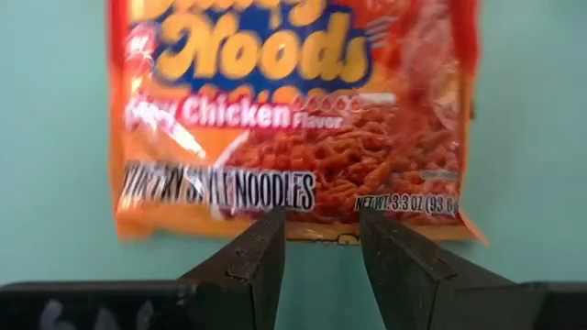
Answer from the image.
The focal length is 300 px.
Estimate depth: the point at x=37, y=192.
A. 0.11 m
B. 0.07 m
A
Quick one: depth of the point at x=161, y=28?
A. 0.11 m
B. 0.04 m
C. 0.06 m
A
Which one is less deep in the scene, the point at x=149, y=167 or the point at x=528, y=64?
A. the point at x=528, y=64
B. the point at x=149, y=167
B
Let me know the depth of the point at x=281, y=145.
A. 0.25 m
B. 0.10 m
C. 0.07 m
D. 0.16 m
B
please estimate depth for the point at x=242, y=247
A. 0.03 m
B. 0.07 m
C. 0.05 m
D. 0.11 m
B
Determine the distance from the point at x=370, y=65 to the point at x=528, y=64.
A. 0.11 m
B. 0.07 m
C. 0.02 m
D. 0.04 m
A
